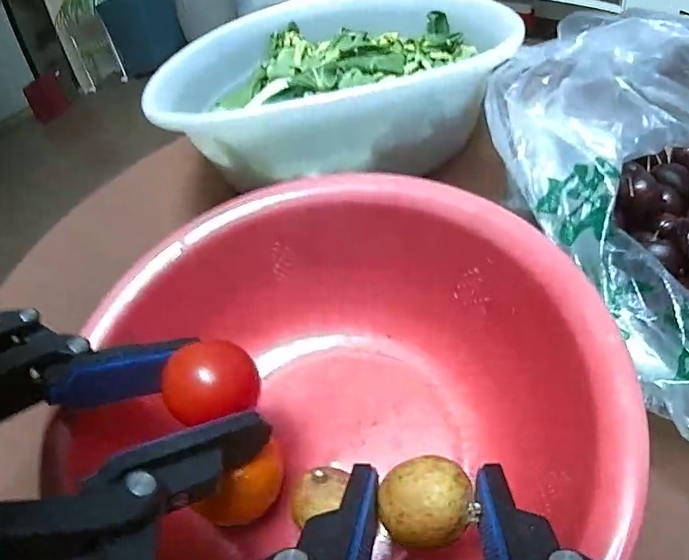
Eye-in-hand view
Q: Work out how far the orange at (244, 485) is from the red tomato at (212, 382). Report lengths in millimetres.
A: Around 37 mm.
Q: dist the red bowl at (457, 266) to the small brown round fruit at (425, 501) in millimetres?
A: Around 93 mm.
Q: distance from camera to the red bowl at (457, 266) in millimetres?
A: Around 168 mm.
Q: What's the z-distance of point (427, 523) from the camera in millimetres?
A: Around 100 mm.
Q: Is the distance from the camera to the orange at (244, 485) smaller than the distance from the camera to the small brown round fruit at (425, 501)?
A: No.
